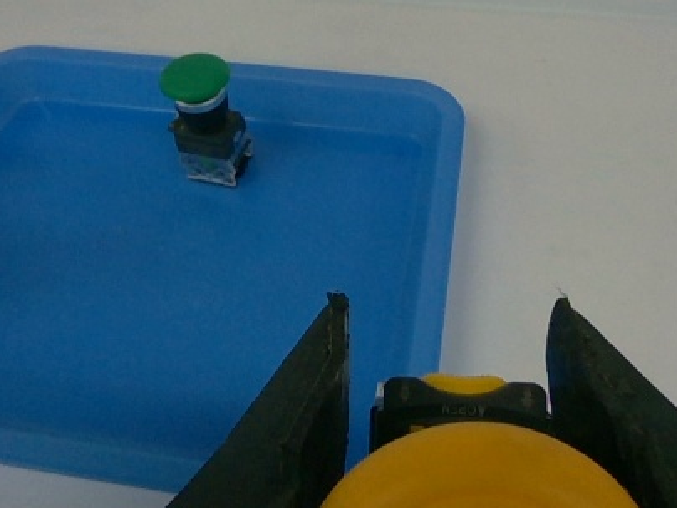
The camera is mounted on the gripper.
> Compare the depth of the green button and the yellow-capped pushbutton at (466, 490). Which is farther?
green button
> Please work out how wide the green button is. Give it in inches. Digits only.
1.5
